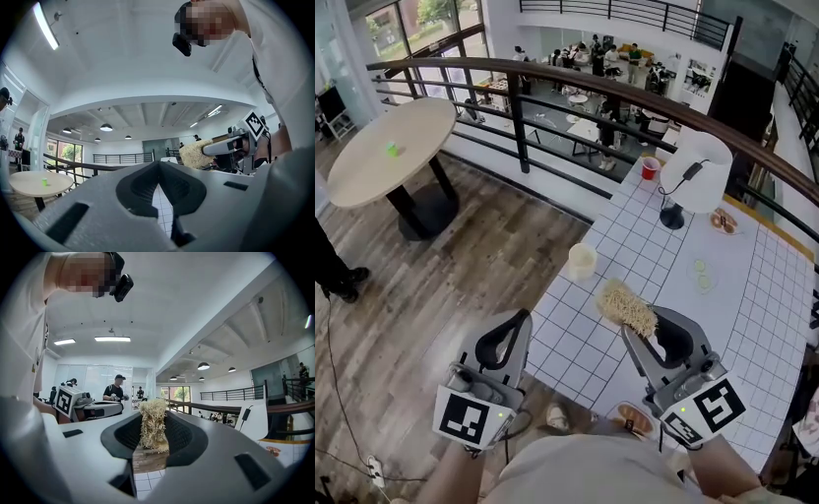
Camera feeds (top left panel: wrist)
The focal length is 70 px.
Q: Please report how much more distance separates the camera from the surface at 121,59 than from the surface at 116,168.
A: Around 2.5 feet.
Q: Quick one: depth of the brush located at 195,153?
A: Around 0.5 feet.
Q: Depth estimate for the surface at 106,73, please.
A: Around 4.9 feet.
